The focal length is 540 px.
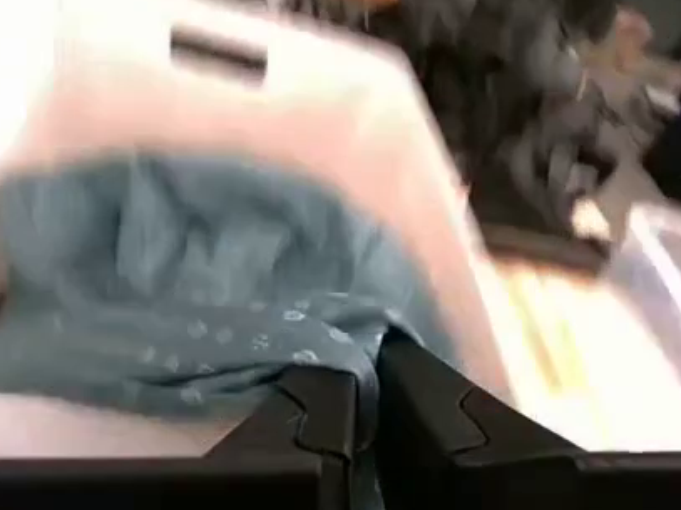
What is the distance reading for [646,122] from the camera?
163.26 inches

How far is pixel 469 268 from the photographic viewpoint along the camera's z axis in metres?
0.278

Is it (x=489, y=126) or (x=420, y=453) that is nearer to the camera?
(x=420, y=453)

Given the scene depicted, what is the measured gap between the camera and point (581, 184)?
44.7cm

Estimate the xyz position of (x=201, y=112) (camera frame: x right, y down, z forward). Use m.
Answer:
(-0.117, -0.119, 0.451)

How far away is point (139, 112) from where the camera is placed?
17.48 inches

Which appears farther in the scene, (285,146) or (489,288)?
(285,146)

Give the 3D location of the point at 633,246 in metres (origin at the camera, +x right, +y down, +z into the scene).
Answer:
(0.283, -0.008, 0.536)

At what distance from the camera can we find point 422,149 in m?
0.369

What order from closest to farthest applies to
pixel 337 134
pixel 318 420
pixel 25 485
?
pixel 25 485 → pixel 318 420 → pixel 337 134

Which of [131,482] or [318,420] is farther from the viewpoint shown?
[318,420]

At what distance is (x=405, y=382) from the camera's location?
7.8 centimetres

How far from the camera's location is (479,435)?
2.49 inches

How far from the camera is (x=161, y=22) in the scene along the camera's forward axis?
41.2cm

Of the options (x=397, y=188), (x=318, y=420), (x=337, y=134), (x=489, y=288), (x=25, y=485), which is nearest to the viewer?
(x=25, y=485)

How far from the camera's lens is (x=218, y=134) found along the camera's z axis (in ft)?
1.515

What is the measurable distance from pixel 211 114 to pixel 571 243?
54.2cm

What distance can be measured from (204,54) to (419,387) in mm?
413

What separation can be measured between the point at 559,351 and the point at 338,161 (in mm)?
332

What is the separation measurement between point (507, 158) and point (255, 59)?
216 mm

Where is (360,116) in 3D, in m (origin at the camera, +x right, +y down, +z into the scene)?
(0.016, -0.115, 0.453)

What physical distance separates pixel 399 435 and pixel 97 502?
54 millimetres

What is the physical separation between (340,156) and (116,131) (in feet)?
0.624
